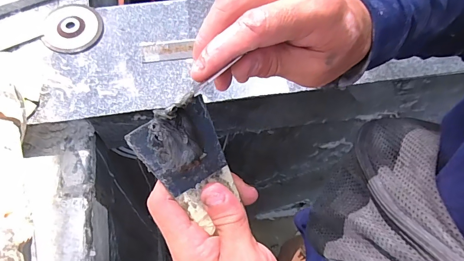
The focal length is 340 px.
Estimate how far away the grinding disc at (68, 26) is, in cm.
54.2
